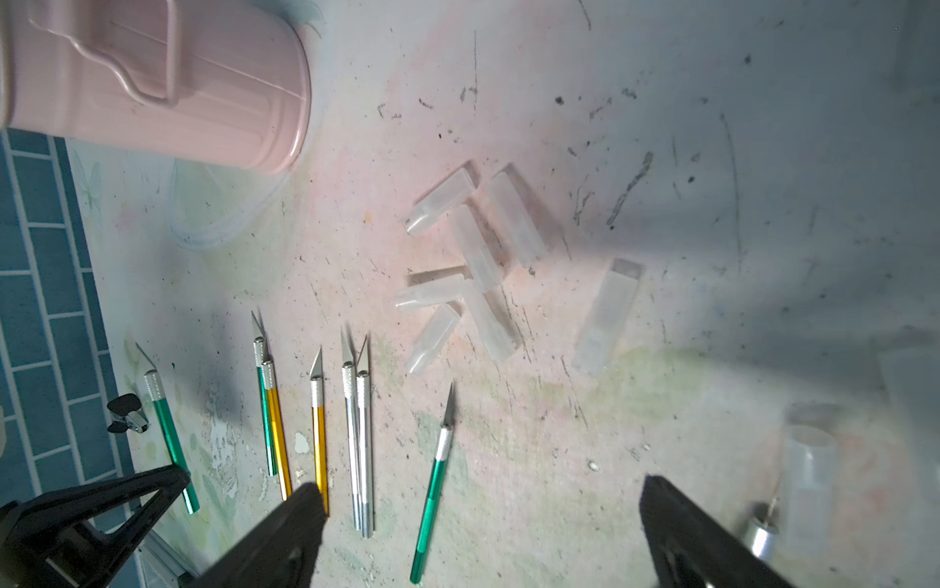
- Please report the up or down distance, in the wrist camera image, between the gripper's pointing line and the cup at 153,87. A rough figure will do.
- Up 4 inches.
- how far till the fingertips are even with the cup at 153,87
A rough figure will do.
- 4 inches.
- Left or right: which way must the jaws travel to line up with the cup at 153,87?
- Left.
